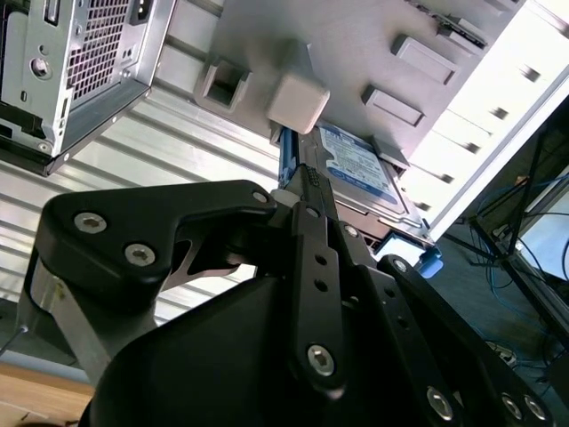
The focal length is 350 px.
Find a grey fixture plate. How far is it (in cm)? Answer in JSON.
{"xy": [350, 36], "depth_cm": 29.5}
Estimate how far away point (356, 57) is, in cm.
30.3
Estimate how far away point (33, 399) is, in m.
0.846
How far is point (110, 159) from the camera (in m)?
0.367
